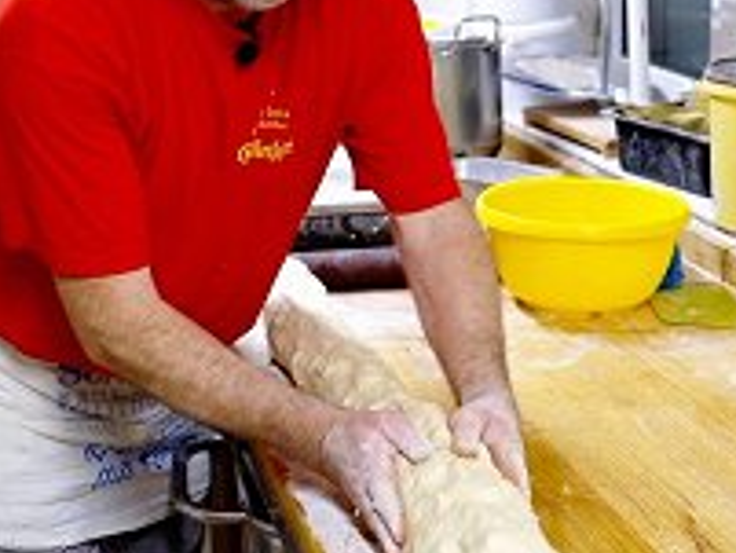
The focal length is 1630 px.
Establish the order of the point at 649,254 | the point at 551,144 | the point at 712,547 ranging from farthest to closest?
the point at 551,144
the point at 649,254
the point at 712,547

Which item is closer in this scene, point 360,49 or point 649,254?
point 360,49

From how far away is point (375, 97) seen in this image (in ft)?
5.28

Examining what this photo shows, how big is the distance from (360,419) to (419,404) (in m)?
0.12

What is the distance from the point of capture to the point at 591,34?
2921mm

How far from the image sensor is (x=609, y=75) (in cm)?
272

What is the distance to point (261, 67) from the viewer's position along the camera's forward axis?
4.91 feet

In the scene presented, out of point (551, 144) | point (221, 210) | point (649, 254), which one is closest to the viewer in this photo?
point (221, 210)

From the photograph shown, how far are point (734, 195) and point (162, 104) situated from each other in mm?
809

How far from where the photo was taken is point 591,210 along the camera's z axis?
2.01 m

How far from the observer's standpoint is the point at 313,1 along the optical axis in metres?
1.53

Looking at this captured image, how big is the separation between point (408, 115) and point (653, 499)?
0.47 m

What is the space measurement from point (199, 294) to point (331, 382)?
16 centimetres

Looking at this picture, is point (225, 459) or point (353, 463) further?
point (225, 459)

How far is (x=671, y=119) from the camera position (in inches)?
89.1

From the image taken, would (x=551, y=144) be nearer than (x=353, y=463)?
No

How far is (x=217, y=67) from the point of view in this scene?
4.83 feet

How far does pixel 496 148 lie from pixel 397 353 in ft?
3.21

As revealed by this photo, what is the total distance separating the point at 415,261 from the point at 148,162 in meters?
0.31

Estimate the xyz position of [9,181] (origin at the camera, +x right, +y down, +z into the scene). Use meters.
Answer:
(-0.32, -0.09, 1.45)

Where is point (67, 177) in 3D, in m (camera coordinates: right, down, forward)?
(-0.26, -0.08, 1.38)

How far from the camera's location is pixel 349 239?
2.33 m

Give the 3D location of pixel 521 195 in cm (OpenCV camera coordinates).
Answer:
(19, -10, 201)
